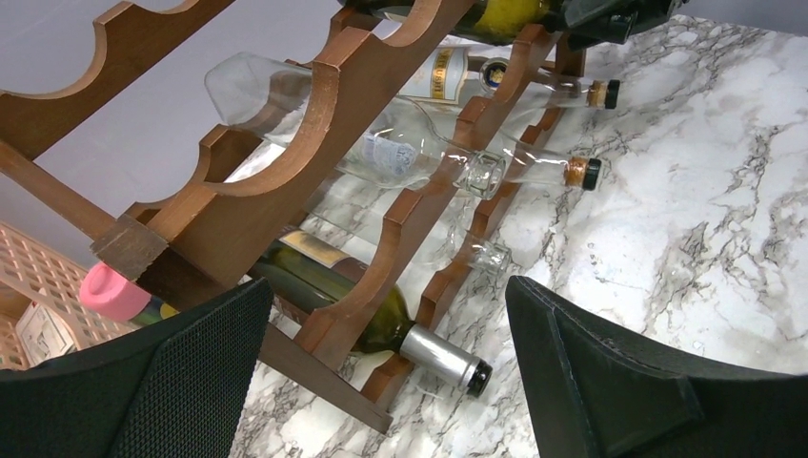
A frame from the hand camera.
Seen from the camera, to align the gripper with the dark green wine bottle at x=313, y=274, should I move the gripper right or left?
(a) right (b) left
Answer: b
Which direction, left or right, would you tug the wine rack at x=183, y=243 to get it farther from the middle of the image?
(a) right (b) left
Answer: b
